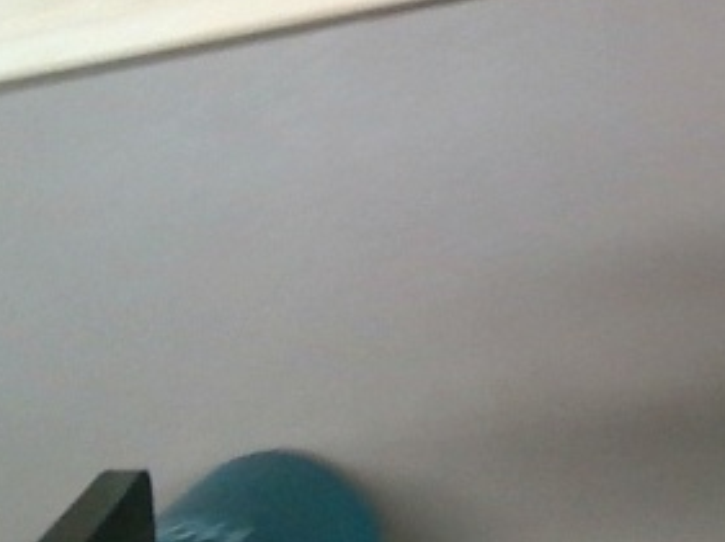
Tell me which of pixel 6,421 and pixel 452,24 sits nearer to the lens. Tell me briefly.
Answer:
That's pixel 452,24.
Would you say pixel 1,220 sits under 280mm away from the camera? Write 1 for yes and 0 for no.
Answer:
0
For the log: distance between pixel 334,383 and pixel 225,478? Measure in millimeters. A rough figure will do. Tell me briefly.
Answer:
My estimate is 47mm.
